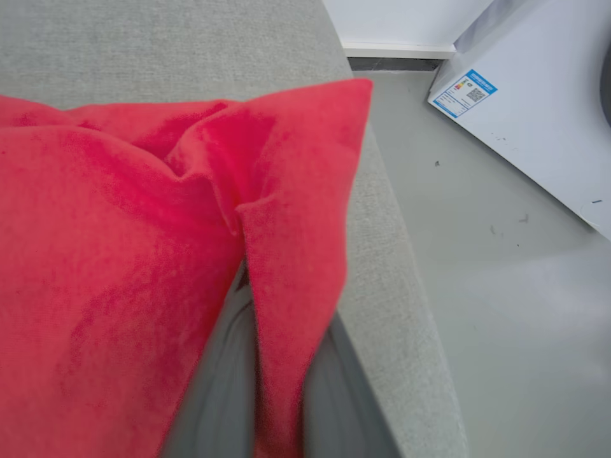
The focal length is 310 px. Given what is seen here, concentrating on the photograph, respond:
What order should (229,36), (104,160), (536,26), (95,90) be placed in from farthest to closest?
(536,26), (229,36), (95,90), (104,160)

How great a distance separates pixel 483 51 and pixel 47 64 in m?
0.759

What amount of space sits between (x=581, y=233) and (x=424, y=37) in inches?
24.06

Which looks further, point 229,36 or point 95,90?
point 229,36

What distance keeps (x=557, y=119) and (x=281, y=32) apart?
73.2cm

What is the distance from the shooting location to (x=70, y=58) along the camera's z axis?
141 millimetres

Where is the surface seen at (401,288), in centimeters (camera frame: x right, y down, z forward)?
(5.4, 3.4, 18.4)

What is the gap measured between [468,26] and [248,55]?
0.717 m

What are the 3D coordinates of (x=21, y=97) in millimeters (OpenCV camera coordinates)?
(-133, -62, 127)

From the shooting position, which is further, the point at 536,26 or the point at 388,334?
the point at 536,26

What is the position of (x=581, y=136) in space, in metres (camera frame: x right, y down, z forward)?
(0.570, -0.192, 0.676)

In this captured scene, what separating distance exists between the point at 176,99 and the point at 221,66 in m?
0.037

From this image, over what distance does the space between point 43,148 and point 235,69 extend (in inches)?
4.49

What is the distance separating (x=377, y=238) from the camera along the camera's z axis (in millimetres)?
187

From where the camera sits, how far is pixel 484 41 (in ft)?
2.135

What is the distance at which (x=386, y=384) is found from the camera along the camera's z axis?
0.165 metres

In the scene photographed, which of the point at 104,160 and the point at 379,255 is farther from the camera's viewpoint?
the point at 379,255

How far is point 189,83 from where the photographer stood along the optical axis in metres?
0.165

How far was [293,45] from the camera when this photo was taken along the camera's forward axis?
0.682 ft

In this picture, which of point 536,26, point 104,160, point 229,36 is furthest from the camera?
point 536,26

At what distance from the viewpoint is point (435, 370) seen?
0.583 ft

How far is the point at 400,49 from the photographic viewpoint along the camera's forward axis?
27.26 inches

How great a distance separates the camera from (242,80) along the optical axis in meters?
0.180
